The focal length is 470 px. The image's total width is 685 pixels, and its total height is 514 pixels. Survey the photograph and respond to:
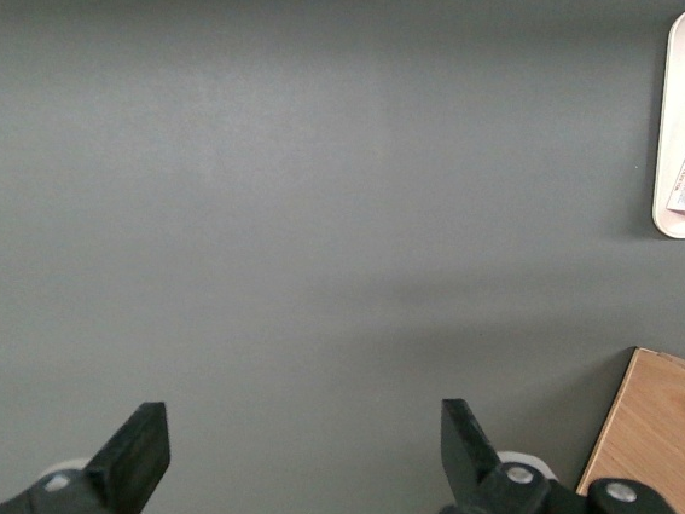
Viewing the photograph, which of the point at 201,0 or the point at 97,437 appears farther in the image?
the point at 97,437

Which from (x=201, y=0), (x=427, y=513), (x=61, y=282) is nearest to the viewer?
(x=201, y=0)

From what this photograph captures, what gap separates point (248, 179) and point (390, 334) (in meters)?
0.261

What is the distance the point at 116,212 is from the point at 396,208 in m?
0.340

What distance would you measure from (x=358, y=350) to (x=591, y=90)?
0.419m

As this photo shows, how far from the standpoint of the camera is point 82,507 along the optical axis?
0.290 feet

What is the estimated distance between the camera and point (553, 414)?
2.036 ft

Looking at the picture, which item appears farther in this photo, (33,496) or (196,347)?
(196,347)

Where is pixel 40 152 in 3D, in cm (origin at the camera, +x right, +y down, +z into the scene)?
(-36.0, -12.4, 54.8)

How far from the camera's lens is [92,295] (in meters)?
0.580

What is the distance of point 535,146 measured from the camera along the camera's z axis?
21.99 inches

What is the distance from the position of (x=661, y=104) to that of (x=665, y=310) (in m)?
0.252

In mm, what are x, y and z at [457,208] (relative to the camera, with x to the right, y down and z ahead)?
(139, -59, 570)

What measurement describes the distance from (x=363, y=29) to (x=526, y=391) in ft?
1.612

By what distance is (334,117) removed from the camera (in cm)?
54.8

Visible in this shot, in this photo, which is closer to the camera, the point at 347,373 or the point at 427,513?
the point at 347,373

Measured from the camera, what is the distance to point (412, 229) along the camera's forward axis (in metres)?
0.572

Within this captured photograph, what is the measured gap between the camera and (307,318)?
1.933 feet

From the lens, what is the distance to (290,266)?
578 mm

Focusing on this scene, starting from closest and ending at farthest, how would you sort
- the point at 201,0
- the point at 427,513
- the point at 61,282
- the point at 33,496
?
the point at 33,496
the point at 201,0
the point at 61,282
the point at 427,513

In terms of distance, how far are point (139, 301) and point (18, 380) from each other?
0.641 feet

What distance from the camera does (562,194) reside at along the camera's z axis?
568mm

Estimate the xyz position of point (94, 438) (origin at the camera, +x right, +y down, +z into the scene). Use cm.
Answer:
(-33.0, 24.1, 61.7)
